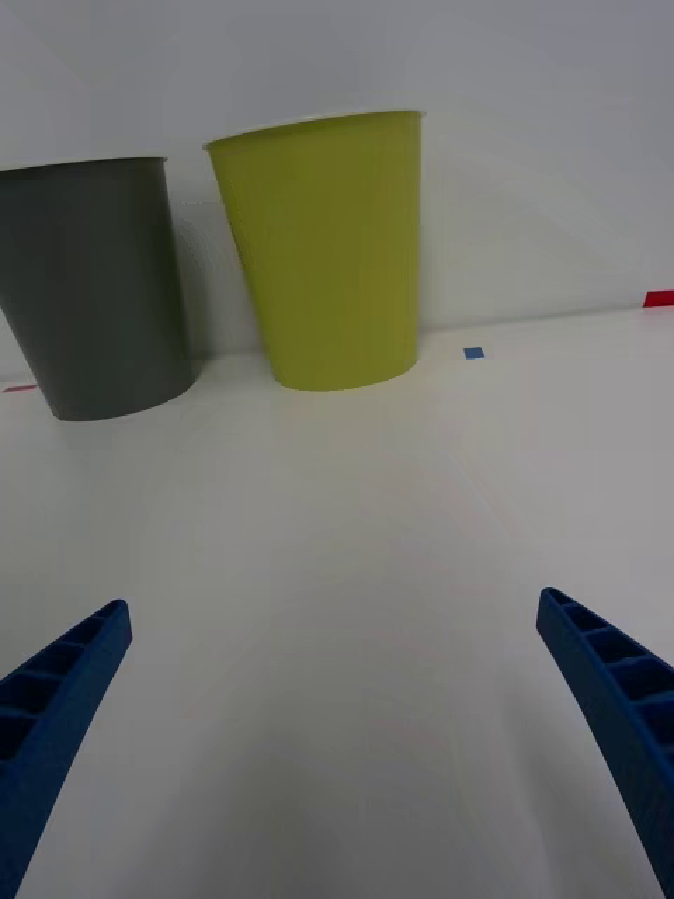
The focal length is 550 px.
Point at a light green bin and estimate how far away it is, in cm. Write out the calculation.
Pixel: (326, 239)
Edge pixels: (311, 121), (348, 387)
Size in the image = √((348 - 311)² + (387 - 121)²) = 269 px
True size ≈ 22.5 cm
Distance from the camera = focal length · true size / size in the image = 550 · 22.5 / 269 = 46.0 cm
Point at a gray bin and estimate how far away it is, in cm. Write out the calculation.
Pixel: (90, 278)
Edge pixels: (71, 162), (109, 417)
Size in the image = √((109 - 71)² + (417 - 162)²) = 258 px
True size ≈ 22.9 cm
Distance from the camera = focal length · true size / size in the image = 550 · 22.9 / 258 = 48.8 cm
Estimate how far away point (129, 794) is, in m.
0.19
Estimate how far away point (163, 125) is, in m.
0.59
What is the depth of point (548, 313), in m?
0.67
